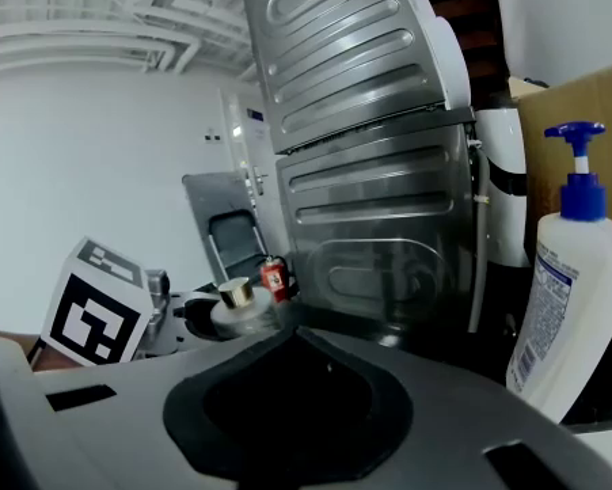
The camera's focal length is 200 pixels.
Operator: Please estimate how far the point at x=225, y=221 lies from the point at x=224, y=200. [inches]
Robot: Around 8.1 in.
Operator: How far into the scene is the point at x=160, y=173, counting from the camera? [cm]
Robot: Around 141.3 cm.
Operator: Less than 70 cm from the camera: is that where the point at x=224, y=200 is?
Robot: No.
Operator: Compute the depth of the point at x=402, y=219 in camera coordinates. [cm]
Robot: Around 43.3 cm.
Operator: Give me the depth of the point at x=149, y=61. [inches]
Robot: Around 43.1 in.
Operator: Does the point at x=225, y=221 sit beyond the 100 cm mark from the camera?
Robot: Yes.
